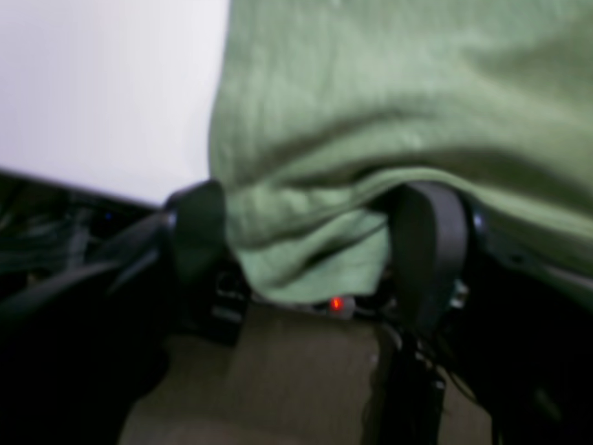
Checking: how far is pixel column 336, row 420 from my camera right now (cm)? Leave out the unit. 91.1
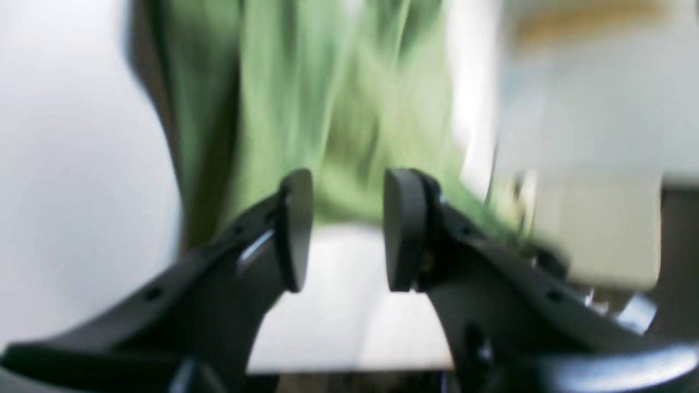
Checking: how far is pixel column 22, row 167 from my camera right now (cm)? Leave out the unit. 12.3
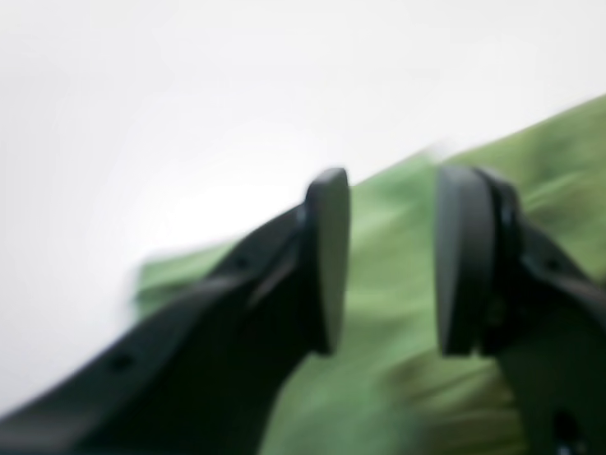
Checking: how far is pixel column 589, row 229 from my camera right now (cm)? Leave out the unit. 20.1
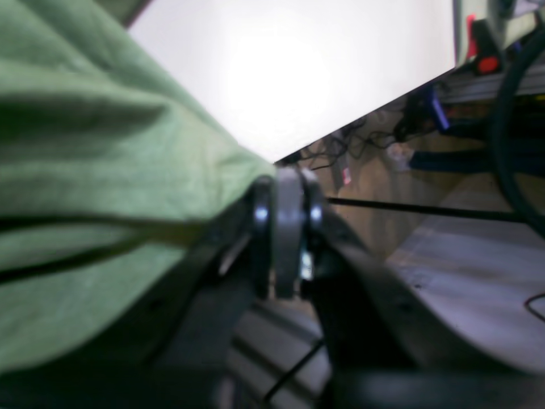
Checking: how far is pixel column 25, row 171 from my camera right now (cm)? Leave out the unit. 11.6
